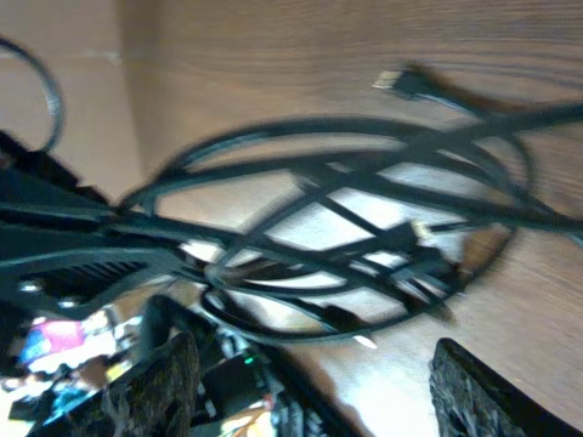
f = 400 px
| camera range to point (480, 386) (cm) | 6.5 |
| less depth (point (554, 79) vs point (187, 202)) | point (554, 79) |
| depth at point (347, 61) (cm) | 27.7 |
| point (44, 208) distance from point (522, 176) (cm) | 21.8 |
